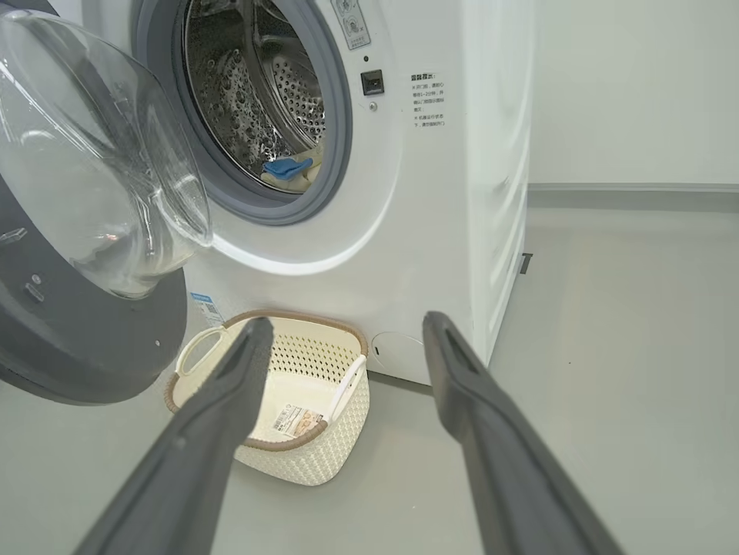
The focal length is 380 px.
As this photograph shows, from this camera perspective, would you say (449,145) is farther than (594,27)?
No

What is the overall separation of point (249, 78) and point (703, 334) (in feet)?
2.846

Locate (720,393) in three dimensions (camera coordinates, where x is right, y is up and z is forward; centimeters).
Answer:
(48.2, -16.0, 53.0)

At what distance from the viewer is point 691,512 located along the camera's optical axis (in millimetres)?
419

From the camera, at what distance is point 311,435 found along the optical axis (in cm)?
41.7

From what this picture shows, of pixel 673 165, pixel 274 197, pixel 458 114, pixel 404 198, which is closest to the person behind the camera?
pixel 458 114

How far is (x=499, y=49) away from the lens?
0.385 meters

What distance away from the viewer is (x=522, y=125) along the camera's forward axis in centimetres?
57.0

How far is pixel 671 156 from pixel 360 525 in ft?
3.085

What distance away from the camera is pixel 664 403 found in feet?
1.740

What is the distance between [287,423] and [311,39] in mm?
520

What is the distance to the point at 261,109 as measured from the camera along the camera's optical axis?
66.3 cm

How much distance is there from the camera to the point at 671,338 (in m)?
0.618

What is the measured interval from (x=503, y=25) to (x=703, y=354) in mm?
562

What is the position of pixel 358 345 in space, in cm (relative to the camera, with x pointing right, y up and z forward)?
(-1.7, -9.9, 55.4)

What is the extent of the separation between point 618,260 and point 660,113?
313 millimetres

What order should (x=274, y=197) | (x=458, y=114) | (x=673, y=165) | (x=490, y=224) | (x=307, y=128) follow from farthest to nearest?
(x=673, y=165)
(x=307, y=128)
(x=274, y=197)
(x=490, y=224)
(x=458, y=114)

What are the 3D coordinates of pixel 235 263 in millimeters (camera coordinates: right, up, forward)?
(-219, 23, 606)

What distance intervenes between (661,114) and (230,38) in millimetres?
856

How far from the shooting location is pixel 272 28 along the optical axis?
2.192 feet

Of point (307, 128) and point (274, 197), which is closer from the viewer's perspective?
point (274, 197)

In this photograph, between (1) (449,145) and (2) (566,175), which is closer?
(1) (449,145)

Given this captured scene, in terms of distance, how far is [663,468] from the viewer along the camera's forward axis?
0.463 meters
